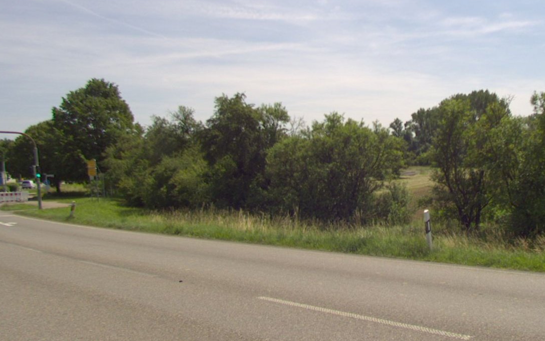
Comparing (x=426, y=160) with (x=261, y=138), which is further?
(x=261, y=138)

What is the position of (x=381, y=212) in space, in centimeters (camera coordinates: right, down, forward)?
(485, 182, 2172)

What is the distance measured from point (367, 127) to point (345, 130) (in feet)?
8.18

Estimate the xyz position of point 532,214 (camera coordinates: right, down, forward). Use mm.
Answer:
(8822, 1456, 15971)

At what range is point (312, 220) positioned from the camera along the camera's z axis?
23927 mm

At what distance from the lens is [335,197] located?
76.5ft

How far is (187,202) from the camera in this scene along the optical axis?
35.5m

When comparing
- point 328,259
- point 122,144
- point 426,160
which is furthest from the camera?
point 122,144

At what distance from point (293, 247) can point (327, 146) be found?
974 cm

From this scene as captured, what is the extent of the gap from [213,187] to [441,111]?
1686 cm

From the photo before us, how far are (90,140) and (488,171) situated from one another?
56458mm

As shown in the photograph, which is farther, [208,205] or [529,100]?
[208,205]

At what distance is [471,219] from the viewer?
1868 cm

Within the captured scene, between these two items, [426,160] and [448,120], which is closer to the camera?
[448,120]

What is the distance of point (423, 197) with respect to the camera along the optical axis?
1947 cm

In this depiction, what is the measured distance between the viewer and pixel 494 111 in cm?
1878

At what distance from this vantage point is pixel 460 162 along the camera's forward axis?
1838cm

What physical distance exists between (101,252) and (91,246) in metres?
1.50

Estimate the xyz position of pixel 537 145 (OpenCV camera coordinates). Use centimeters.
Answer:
(853, -81, 1522)

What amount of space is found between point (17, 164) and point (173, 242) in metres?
62.0

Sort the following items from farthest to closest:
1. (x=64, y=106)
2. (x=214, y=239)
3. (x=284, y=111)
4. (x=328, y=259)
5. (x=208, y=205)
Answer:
(x=64, y=106) > (x=208, y=205) > (x=284, y=111) > (x=214, y=239) > (x=328, y=259)

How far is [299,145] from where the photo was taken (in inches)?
996

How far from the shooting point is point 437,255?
32.6 ft
